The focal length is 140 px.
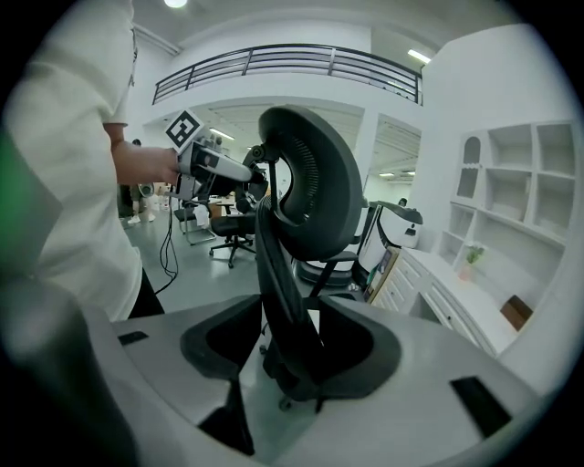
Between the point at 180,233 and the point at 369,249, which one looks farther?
the point at 180,233

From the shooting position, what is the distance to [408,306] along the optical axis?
0.736 meters

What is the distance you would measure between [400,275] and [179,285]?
6.708 feet

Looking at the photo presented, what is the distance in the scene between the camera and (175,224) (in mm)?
2225

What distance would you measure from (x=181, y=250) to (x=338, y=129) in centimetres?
407.3

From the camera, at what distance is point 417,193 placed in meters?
1.511

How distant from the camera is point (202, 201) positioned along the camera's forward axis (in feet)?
6.125

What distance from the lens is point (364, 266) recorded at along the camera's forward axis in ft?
5.125

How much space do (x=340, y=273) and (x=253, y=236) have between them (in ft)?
4.869

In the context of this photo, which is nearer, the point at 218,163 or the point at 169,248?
the point at 218,163

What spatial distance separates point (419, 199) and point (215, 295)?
267.7 cm

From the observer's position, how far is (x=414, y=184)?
1.598 metres

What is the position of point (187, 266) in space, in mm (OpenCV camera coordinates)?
(-1255, 442, 1373)

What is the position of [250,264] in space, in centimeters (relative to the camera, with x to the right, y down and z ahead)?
(-55.0, 44.3, 169.9)

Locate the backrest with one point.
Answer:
(278, 274)

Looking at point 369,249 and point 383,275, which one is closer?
point 383,275

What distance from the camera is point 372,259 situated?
1464mm

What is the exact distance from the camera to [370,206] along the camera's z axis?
5.306ft
